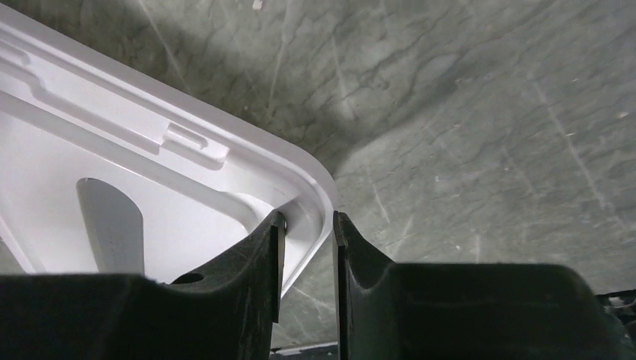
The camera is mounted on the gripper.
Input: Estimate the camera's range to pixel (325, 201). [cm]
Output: It's about 15 cm away.
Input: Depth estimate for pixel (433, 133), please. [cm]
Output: About 15 cm from the camera.
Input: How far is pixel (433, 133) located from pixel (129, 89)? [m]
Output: Roughly 0.14 m in a straight line.
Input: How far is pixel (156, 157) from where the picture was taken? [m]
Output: It's 0.16 m away.
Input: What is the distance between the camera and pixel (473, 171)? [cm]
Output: Close to 16 cm.
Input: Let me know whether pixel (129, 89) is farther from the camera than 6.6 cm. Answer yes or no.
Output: yes
